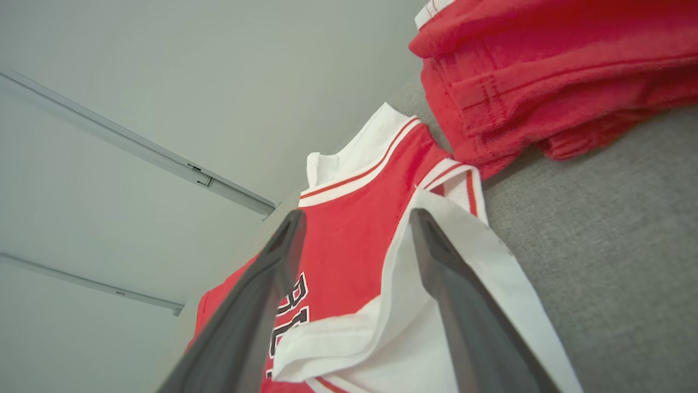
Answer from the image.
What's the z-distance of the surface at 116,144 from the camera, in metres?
roughly 0.633m
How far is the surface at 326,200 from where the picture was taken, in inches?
roughly 9.1in
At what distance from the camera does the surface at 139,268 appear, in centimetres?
roughly 102.2cm
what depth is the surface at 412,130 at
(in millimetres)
roughly 186mm
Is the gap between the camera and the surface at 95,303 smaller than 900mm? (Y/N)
N
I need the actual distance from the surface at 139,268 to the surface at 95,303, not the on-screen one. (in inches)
roughly 13.6in
